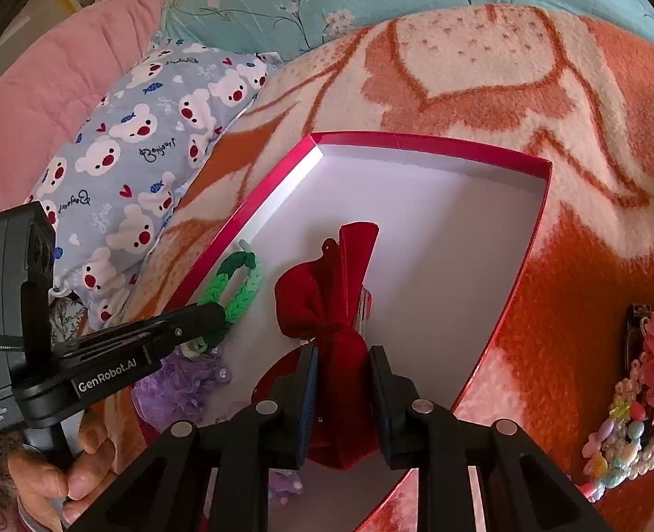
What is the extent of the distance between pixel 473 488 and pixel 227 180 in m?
0.385

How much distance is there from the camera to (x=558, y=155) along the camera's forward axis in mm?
145

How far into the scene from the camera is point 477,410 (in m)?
0.102

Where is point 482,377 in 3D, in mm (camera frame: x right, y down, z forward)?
(71, 51, 109)

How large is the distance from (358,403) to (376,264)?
0.288ft

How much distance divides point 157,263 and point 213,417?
25.3cm

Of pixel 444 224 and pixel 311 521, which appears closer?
pixel 311 521

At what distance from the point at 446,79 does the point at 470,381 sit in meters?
0.277

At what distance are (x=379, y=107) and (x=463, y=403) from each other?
266 millimetres

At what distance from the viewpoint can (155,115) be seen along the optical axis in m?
0.317

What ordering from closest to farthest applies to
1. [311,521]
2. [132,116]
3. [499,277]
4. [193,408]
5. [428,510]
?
1. [428,510]
2. [311,521]
3. [499,277]
4. [193,408]
5. [132,116]

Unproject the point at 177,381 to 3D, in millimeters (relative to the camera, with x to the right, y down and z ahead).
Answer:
(-101, 75, 159)

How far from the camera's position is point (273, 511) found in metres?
0.103

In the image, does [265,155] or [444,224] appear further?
[265,155]

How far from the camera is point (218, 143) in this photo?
42.5cm

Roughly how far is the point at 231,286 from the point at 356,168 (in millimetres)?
139

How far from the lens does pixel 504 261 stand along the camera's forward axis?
0.128 m

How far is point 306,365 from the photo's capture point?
3.91 inches

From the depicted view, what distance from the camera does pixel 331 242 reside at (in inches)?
6.59

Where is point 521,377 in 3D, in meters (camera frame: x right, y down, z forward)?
(0.090, 0.050, 0.101)

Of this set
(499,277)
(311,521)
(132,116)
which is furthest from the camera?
(132,116)

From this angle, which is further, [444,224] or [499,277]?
[444,224]

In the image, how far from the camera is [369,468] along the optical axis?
0.103 meters
